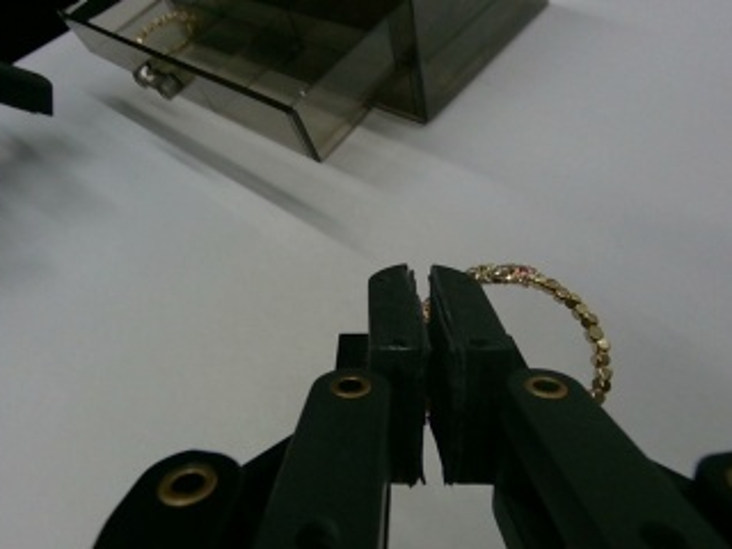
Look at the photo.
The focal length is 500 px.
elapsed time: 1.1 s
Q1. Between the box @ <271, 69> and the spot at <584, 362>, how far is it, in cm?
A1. About 25.9 centimetres.

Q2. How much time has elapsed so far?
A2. The elapsed time is 1.1 s.

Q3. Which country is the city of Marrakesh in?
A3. Morocco

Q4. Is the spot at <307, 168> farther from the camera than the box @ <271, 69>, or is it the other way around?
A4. The box @ <271, 69>.

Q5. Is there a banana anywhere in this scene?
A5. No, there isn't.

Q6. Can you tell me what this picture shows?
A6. A black robotic gripper is over a white surface with a beaded gold ring-shaped piece of jewelry beside its jaws and a smoky see-through box with its drawer pulled out behind.

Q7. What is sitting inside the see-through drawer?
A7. A gold, bracelet-like piece of jewelry is inside the drawer.

